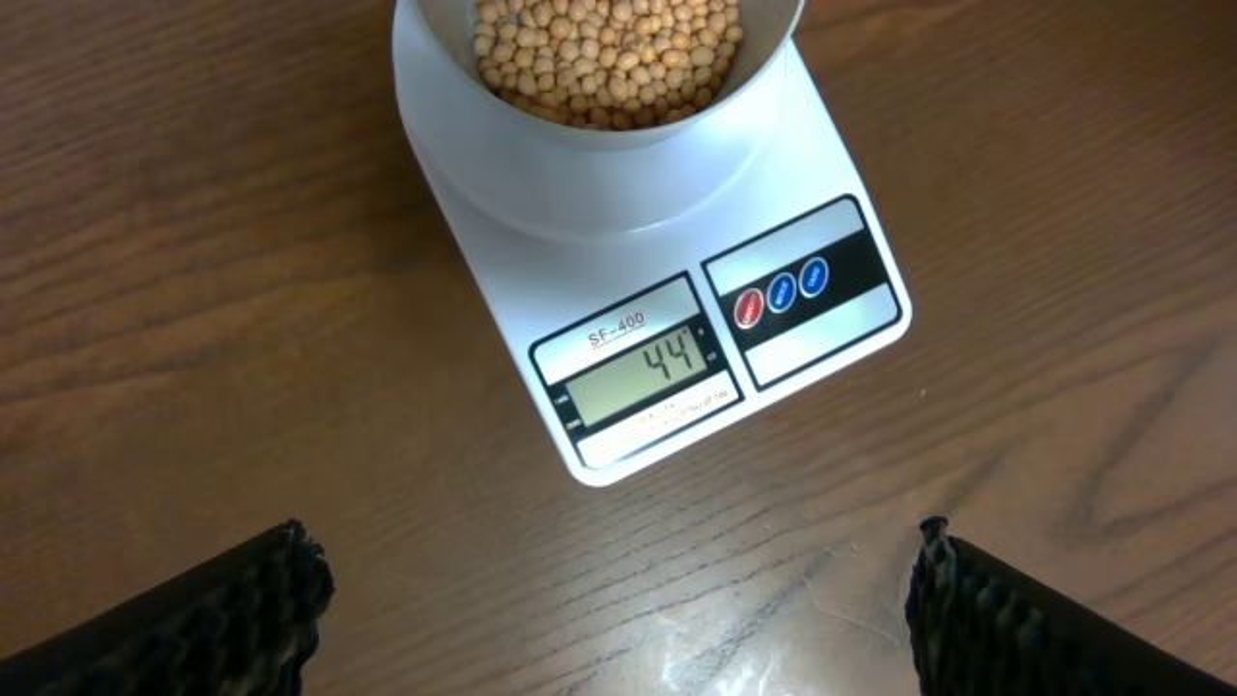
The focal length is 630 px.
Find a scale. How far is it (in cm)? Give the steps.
Position in the image: (681, 260)
Edge pixels: (467, 260), (817, 94)
Size in pixels = sqrt((817 - 467)^2 + (260 - 94)^2) = 387 px
Actual size ≈ 15.0 cm
Depth = focal length * actual size / size in pixels = 630 * 15.0 / 387 = 24.4 cm
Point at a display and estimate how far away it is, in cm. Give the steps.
Position in the image: (650, 368)
Edge pixels: (576, 406), (696, 346)
Size in pixels = sqrt((696 - 576)^2 + (406 - 346)^2) = 134 px
Actual size ≈ 5.1 cm
Depth = focal length * actual size / size in pixels = 630 * 5.1 / 134 = 24.0 cm
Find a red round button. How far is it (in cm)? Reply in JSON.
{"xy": [748, 306], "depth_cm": 24.4}
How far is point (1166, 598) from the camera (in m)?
0.269
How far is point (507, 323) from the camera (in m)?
0.233
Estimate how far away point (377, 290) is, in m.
0.253
